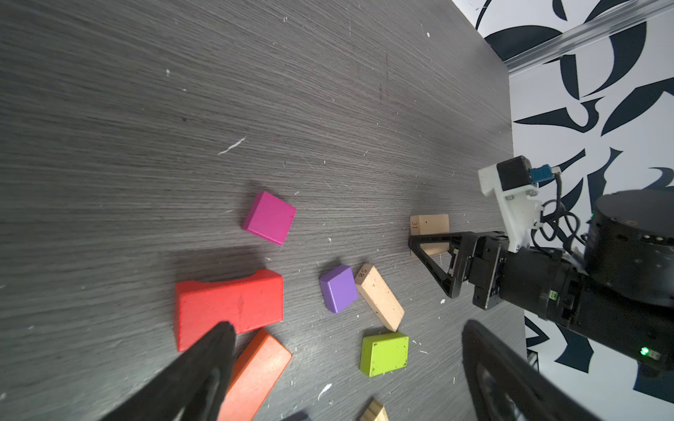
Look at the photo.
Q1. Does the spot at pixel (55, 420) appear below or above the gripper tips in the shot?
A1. below

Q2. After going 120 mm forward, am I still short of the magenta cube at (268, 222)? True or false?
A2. false

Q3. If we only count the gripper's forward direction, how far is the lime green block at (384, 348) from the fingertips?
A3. 0.094 m

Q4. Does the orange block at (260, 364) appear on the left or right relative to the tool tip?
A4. left

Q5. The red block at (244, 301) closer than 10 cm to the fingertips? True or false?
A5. true

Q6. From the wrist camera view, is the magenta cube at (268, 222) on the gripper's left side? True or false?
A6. true

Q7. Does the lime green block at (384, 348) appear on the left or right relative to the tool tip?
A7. right

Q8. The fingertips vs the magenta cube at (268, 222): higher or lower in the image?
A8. lower

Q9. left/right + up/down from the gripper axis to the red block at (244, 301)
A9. left 0.063 m / down 0.033 m

